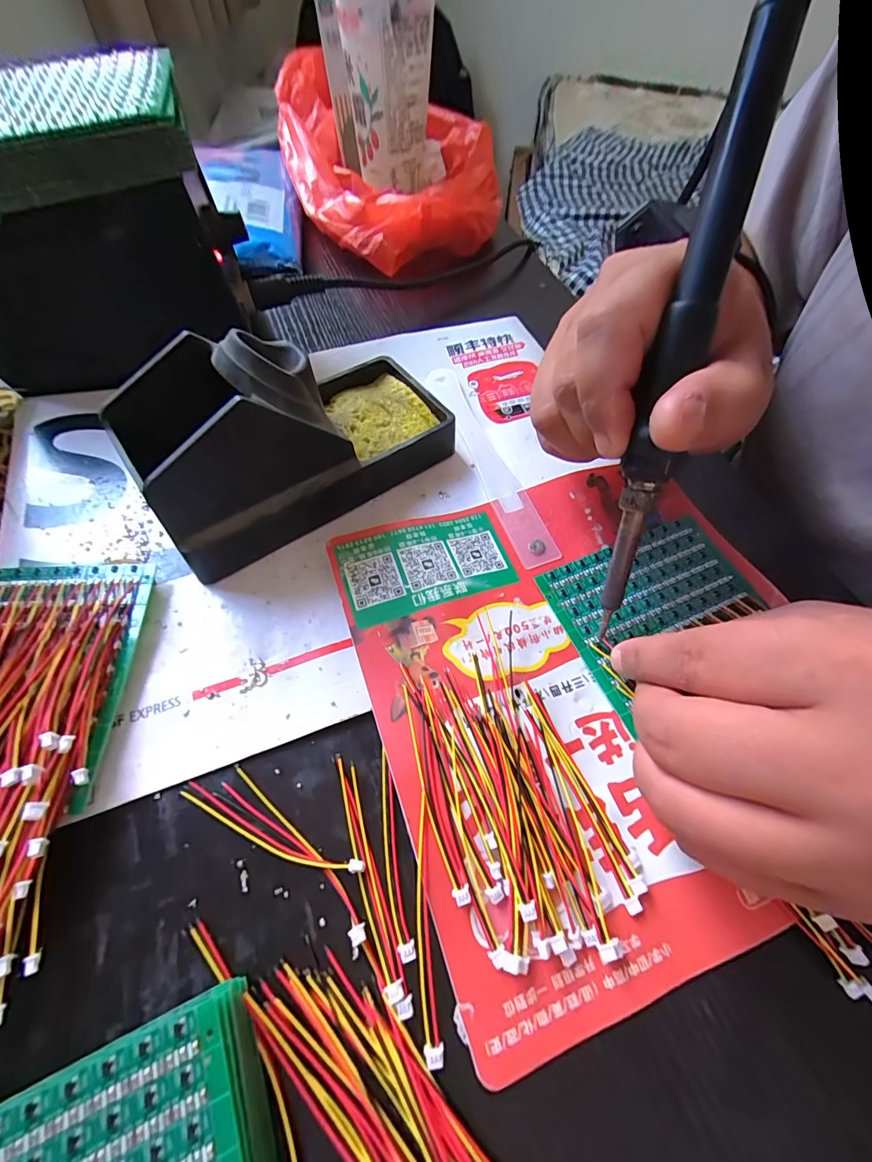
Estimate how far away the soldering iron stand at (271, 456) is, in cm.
19.9
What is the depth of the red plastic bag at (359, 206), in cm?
37.1
